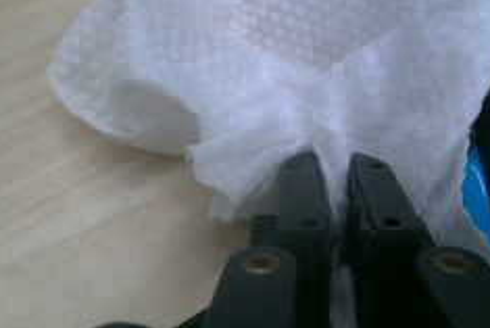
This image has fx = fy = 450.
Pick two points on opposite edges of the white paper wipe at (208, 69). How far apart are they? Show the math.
Real size: about 8.5 cm
Opposite edges: (61, 44), (476, 115)
Size in pixels = sqrt((476 - 61)^2 + (115 - 44)^2) = 421 px
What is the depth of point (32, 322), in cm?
9.2
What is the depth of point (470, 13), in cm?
8.7
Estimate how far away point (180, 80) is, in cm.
9.0
